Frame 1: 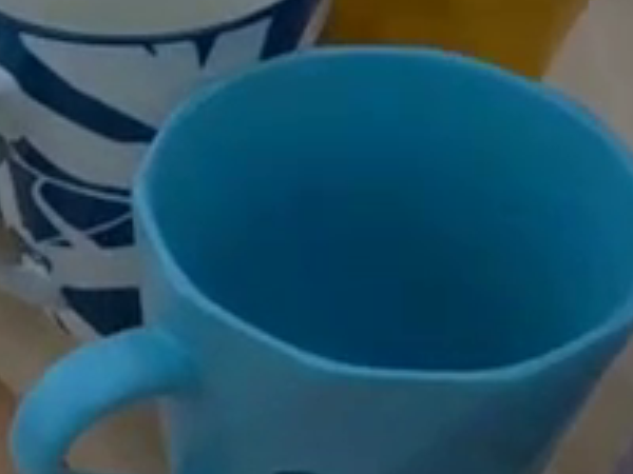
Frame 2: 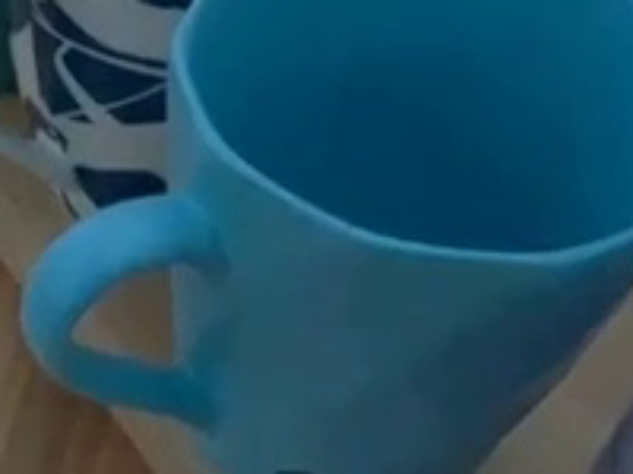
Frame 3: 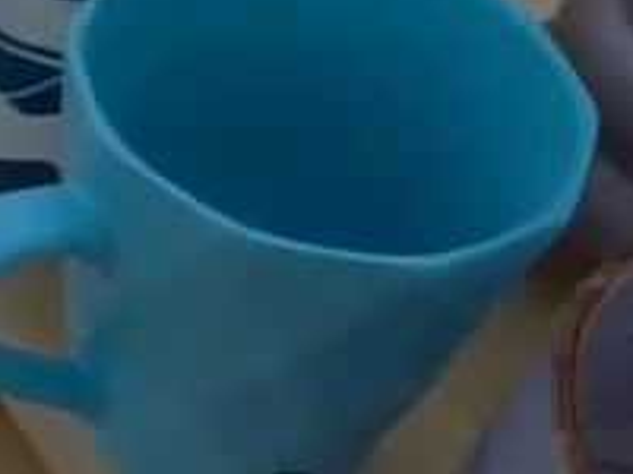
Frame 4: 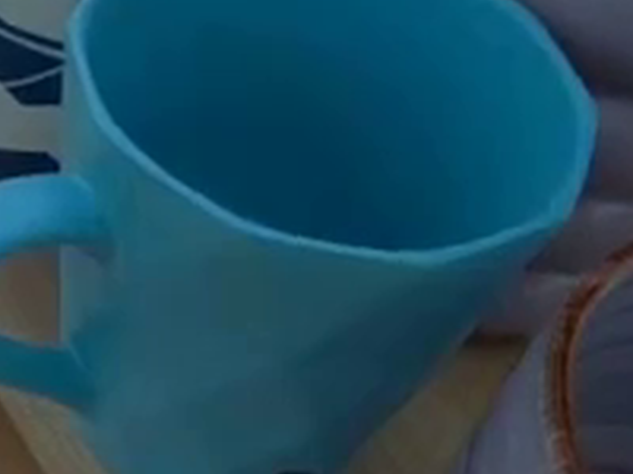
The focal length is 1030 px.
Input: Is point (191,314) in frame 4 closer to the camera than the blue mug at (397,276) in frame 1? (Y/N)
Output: Y.
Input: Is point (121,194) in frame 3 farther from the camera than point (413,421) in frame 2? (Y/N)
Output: N.
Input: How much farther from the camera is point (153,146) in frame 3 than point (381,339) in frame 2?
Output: 0.051 meters.
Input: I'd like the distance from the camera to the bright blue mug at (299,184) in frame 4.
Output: 0.232 meters.
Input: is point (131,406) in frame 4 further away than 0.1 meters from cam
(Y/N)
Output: Y.
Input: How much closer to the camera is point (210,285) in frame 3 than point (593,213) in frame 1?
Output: 0.039 meters.
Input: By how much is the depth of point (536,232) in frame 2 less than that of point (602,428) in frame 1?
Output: 0.055 meters.
